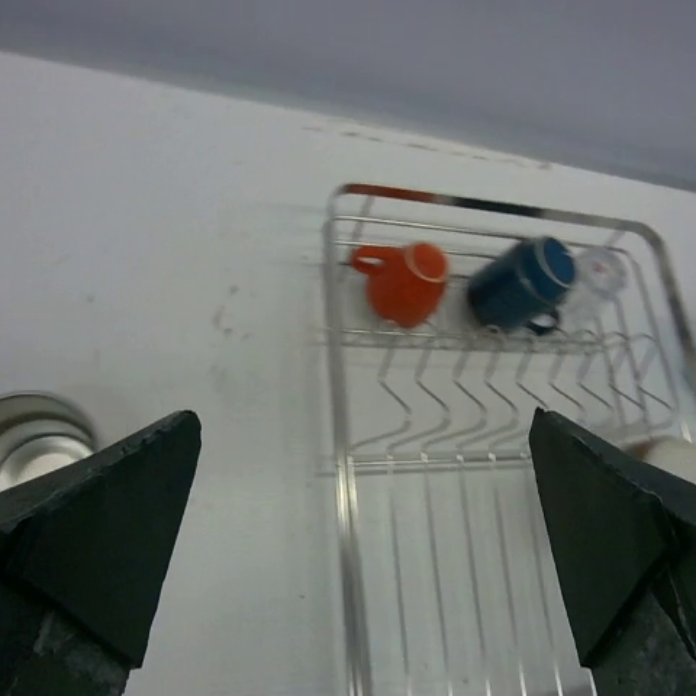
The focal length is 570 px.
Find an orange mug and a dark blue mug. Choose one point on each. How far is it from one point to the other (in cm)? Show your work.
Orange mug: pixel (408, 276), depth ~ 43.7 cm
Dark blue mug: pixel (518, 290), depth ~ 46.1 cm
Gap across the image ~ 9.1 cm
Depth gap = 46.1 - 43.7 = 2.4 cm
Distance = sqrt(gap across the image**2 + depth gap**2) = sqrt(9.1**2 + 2.4**2) = 9.4 cm
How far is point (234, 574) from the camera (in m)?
0.39
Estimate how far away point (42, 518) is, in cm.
8.5
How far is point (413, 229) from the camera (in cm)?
55.1
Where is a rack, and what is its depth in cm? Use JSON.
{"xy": [454, 605], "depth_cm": 43.6}
